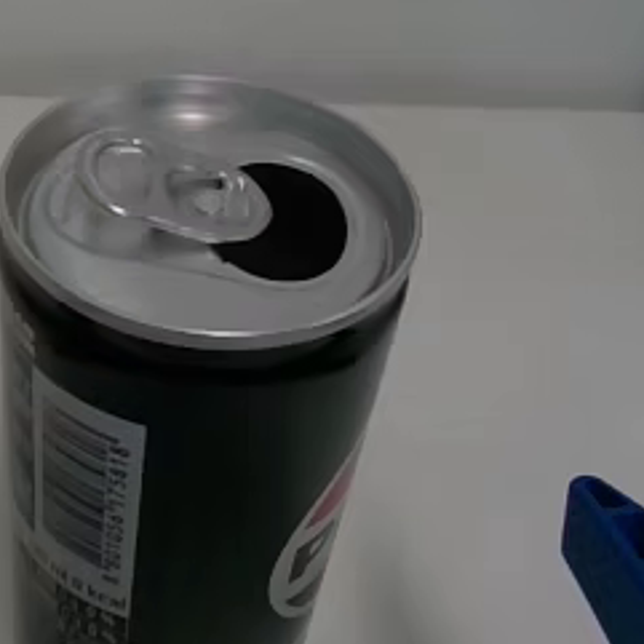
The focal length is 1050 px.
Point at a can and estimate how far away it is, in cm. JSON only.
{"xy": [201, 431], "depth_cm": 11.8}
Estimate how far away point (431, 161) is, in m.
0.328
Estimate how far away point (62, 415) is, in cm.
12.4
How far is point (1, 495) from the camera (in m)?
0.217
